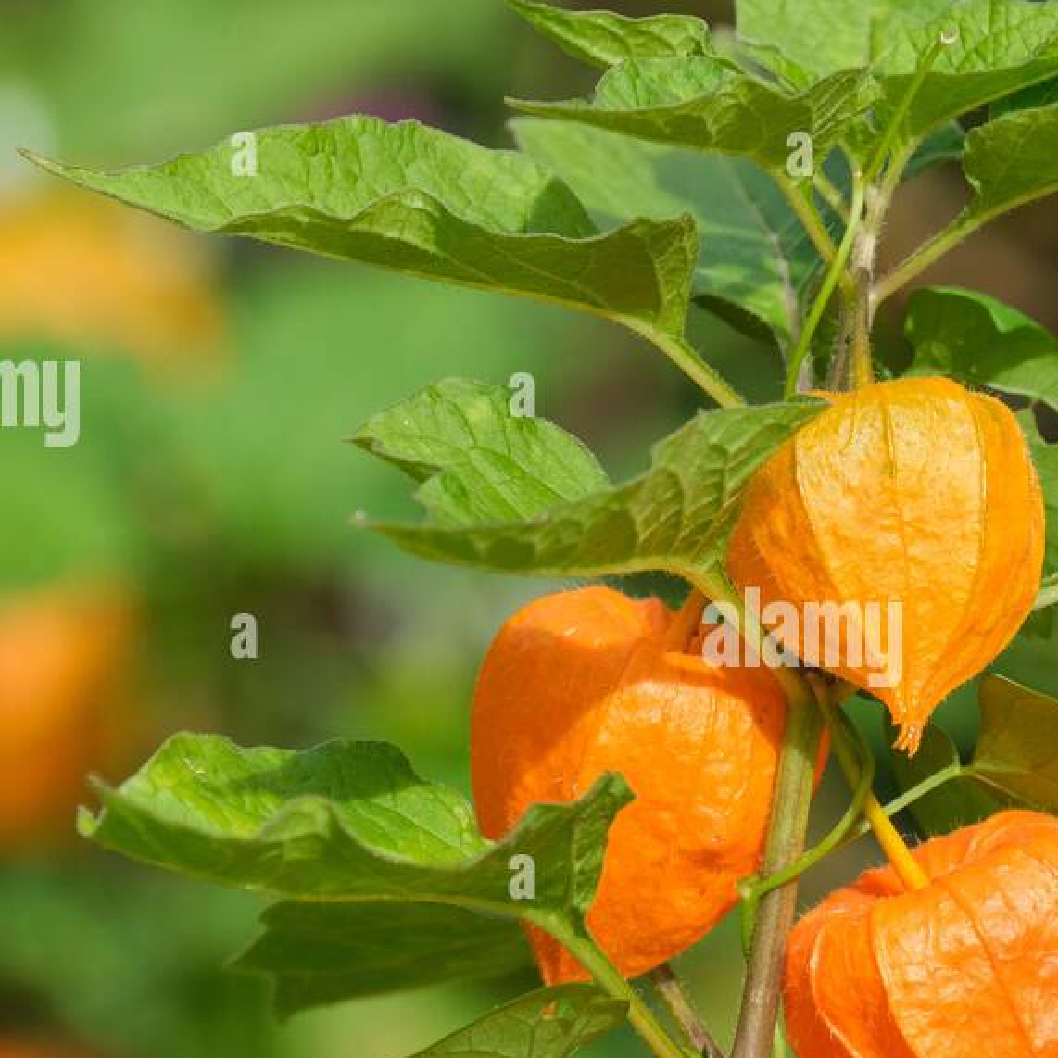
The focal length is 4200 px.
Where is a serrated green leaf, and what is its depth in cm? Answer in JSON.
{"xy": [417, 215], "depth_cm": 45.2}
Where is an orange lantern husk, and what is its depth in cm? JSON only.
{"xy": [982, 1020], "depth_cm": 46.7}
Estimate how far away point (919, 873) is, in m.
0.481
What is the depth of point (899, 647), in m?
0.460
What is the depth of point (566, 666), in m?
0.475
